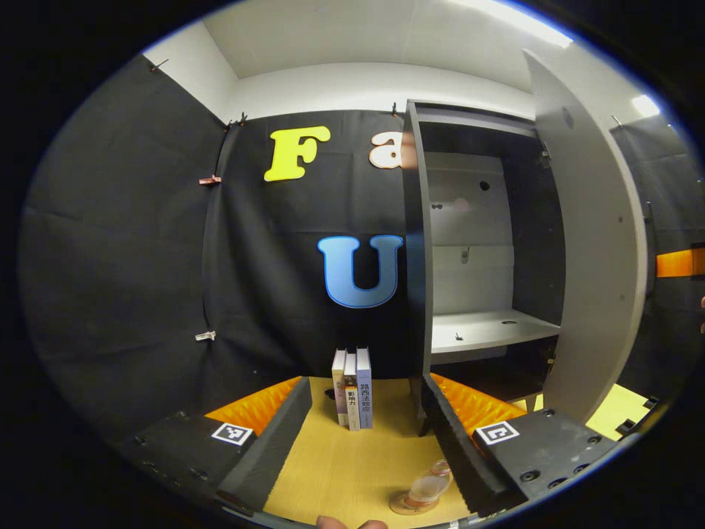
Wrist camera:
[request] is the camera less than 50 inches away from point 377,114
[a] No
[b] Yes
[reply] b
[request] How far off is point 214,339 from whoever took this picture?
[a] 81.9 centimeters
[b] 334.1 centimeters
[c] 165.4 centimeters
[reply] a
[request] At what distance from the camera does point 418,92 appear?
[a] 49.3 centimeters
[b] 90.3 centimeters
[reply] b
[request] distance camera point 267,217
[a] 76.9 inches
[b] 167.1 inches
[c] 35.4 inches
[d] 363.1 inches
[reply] c
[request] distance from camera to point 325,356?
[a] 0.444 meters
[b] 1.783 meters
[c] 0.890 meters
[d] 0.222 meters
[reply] c
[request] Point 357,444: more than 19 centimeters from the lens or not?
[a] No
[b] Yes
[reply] b
